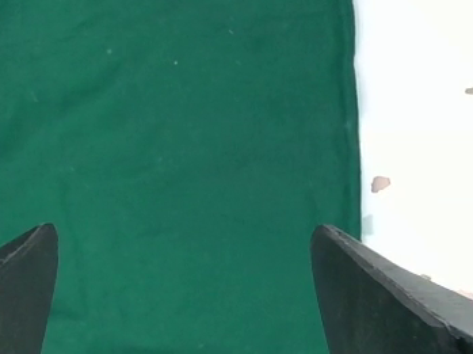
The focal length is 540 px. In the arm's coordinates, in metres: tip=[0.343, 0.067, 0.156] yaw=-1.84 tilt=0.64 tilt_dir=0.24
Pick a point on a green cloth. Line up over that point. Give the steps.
Green cloth: pixel (128, 76)
Going straight down, the gripper lands at: (280, 125)
Offset right in the picture ≈ -0.086 m
Offset up in the picture ≈ 0.021 m
Picture right, in the arm's axes = (cos(yaw), sin(yaw)) = (cos(-1.84), sin(-1.84)) = (-0.266, -0.964)
Picture up, in the arm's axes = (-sin(yaw), cos(yaw)) = (0.964, -0.266)
Move = offset right × picture right + offset up × picture up = -0.086 × (-0.266, -0.964) + 0.021 × (0.964, -0.266) = (0.043, 0.077) m
New position = tip + move = (0.343, 0.067) + (0.043, 0.077) = (0.386, 0.144) m
Length of the move = √(0.043² + 0.077²) = 0.088 m
Lined up already (within 0.02 m)? 0.088 ≥ 0.02, so no
